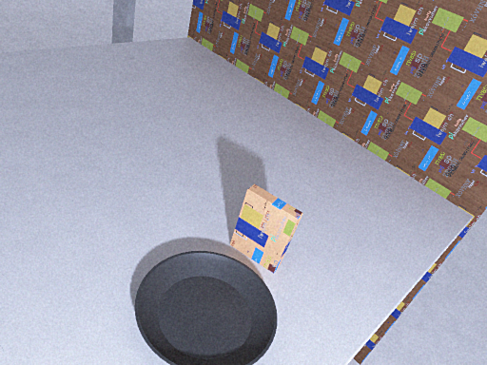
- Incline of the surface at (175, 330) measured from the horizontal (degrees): 0°
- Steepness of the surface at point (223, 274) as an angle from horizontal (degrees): 33°
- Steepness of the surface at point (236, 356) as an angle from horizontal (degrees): 32°
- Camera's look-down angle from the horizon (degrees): 36°
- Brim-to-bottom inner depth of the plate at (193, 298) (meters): 0.020m
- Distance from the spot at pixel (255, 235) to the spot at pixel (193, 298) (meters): 0.136m
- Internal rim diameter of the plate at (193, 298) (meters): 0.183m
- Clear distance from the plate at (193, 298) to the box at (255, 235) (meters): 0.039m
